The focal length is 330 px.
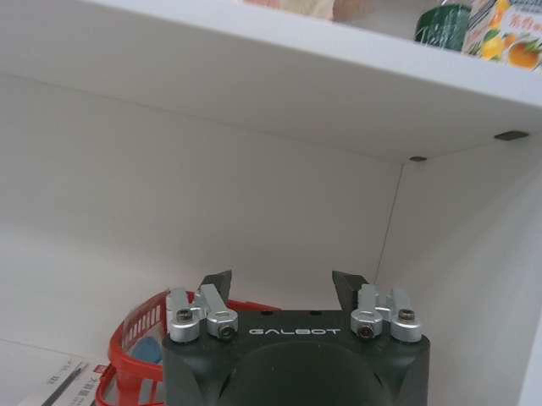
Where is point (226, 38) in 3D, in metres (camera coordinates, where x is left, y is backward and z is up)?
(0.022, -0.177, 0.090)

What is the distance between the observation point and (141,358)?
312mm

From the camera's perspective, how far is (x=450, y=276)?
0.262 m

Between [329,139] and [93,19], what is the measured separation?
0.246m

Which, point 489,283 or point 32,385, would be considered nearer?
point 489,283

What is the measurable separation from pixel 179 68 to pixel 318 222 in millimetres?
246

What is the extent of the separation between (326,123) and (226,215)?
17.6cm

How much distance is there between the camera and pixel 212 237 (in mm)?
412

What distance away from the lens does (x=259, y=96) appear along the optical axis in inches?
10.41

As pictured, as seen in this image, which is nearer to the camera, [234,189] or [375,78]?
[375,78]

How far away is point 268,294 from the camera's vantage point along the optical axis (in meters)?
0.414

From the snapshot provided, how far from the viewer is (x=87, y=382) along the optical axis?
336mm

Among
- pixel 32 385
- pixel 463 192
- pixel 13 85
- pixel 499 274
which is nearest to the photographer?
pixel 499 274

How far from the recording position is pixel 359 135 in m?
0.319

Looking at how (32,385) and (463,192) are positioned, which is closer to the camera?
(463,192)

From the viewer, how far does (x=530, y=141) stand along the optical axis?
0.694 ft

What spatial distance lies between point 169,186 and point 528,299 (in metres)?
0.358

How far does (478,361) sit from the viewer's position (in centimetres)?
21.2

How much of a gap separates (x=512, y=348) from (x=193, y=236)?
325mm

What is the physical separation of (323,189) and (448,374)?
233 millimetres

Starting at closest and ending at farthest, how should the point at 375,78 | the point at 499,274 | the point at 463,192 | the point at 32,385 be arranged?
the point at 375,78 → the point at 499,274 → the point at 463,192 → the point at 32,385

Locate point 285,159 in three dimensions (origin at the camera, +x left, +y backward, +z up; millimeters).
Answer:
(-23, -410, 57)

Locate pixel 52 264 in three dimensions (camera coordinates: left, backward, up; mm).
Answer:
(270, -413, -74)
